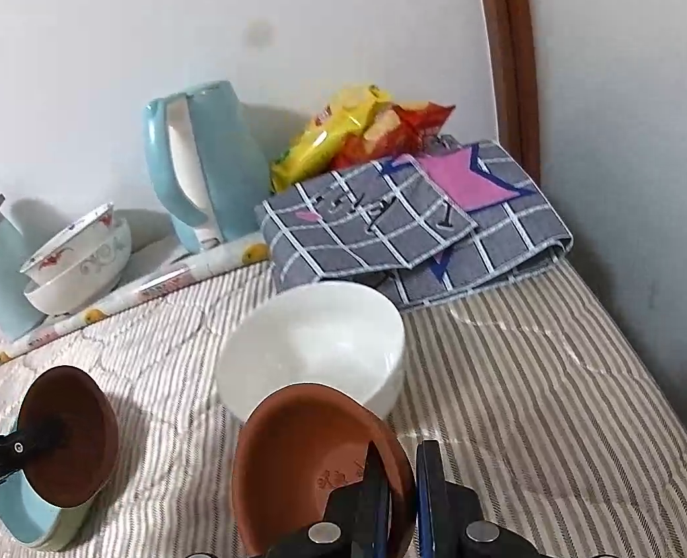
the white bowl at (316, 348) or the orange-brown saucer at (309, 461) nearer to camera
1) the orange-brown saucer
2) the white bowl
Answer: 1
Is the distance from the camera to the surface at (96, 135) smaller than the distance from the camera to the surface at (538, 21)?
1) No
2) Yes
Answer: 1
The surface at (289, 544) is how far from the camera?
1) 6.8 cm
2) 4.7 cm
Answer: 1
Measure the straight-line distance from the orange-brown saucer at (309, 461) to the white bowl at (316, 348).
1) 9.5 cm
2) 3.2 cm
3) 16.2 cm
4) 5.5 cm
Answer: 3
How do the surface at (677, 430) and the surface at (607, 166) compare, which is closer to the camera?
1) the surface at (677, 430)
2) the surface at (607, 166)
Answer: 1
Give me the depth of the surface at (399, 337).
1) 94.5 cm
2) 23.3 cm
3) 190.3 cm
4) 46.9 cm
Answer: 2
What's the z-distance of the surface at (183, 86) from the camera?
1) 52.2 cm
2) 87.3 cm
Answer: 1
